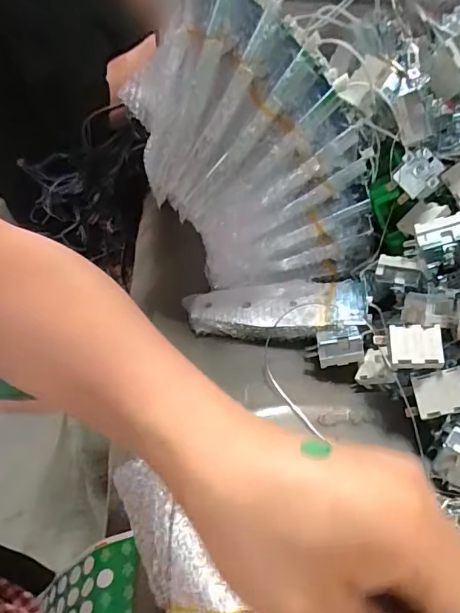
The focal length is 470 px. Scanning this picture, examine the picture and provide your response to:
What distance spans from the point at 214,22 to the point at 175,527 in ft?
1.080

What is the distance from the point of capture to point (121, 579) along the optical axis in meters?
0.264

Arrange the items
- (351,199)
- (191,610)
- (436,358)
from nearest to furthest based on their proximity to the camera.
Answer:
(191,610) → (436,358) → (351,199)

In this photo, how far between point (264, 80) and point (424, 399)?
259 mm

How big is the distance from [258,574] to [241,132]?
12.62 inches

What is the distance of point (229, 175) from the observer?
0.400m

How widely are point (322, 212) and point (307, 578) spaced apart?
34.2 centimetres

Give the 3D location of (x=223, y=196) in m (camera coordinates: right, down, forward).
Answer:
(-0.004, -0.090, 0.409)

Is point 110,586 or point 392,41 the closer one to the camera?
point 110,586

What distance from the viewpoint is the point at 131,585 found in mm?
259

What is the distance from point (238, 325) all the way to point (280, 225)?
97 mm

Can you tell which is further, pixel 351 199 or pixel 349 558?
pixel 351 199

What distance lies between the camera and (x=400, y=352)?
316 mm

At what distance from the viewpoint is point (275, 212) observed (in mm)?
415

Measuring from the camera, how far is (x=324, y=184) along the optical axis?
0.410 m

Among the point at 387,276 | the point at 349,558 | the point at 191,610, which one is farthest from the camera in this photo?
the point at 387,276

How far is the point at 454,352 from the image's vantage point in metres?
0.345

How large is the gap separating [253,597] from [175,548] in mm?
128

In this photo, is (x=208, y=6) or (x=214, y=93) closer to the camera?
(x=208, y=6)

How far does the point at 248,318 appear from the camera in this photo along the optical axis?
409 millimetres

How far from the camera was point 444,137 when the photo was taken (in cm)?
38.2

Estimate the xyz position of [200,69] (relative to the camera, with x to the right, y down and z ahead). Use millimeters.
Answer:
(-20, -170, 367)

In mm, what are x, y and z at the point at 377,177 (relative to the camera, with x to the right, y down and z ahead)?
(142, -121, 455)
